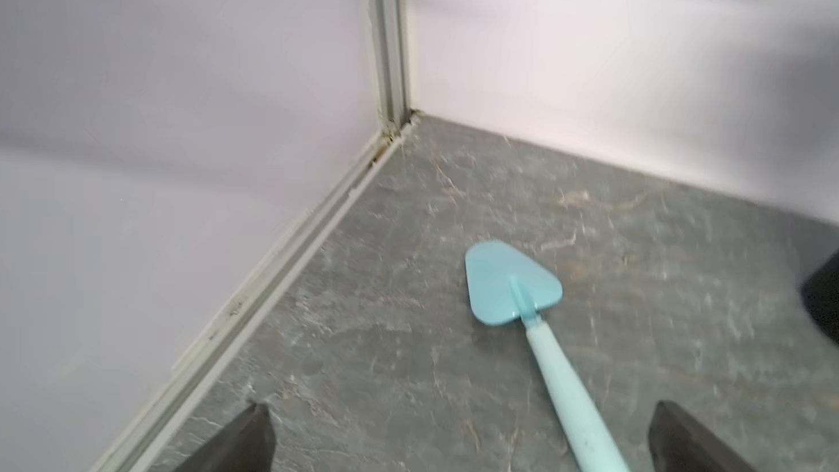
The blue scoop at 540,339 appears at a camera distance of 10.7 inches.
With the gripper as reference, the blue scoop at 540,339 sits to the right.
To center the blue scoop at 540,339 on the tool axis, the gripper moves 2.5 inches to the right and 4.4 inches down.
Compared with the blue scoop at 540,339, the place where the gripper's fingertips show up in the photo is lower.
